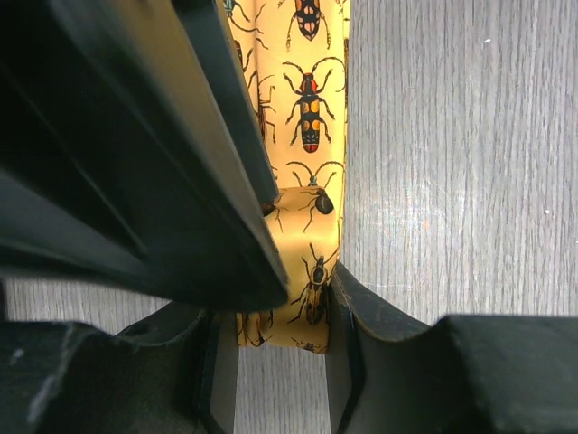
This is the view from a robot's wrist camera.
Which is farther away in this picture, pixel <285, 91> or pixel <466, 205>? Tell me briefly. It would be pixel <466, 205>.
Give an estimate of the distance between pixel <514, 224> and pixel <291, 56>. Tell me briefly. 115 mm or so.
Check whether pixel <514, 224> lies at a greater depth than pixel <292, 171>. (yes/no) yes
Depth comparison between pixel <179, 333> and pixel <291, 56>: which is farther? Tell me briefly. Looks like pixel <291, 56>.
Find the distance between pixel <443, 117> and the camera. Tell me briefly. Around 149 mm.
